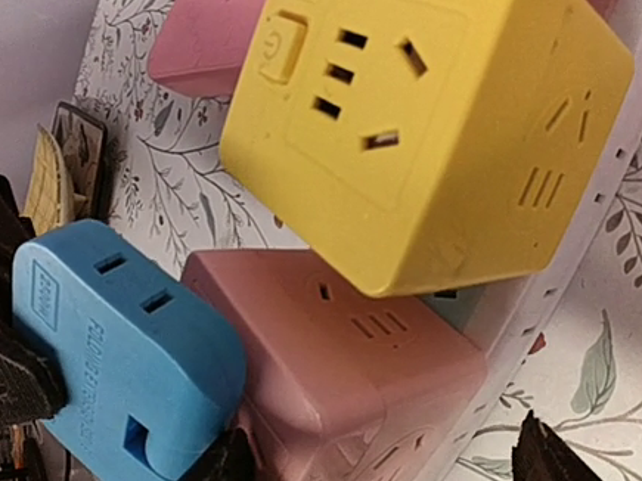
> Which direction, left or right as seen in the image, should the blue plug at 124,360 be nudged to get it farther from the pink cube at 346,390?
Left
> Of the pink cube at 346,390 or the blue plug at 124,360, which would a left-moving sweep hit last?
The blue plug
